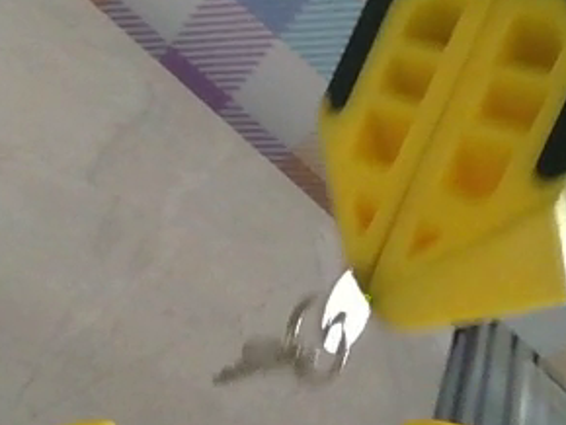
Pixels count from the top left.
Which of these two is further from the camera: the surface at (155, 236), the surface at (133, 402)?
The surface at (155, 236) is deeper.

How far away does the surface at (182, 262) sit from the point where this was shot (cm)?
Around 58.5 cm.

Distance, the surface at (182, 262) to the surface at (418, 78) (cm)?
I get 46.0 cm.

The surface at (473, 117): more than 30 cm from the lens or not? Write 1 for yes and 0 for no.
0

What distance is the surface at (430, 279) from the camera at (cm)?
I'd estimate 13.0 cm.

From the camera, how far is the surface at (418, 78) (cm)?
I'd say 14.1 cm.

If I'm looking through this camera, how far away is the surface at (352, 188) (cm)?
Looks like 13.9 cm.

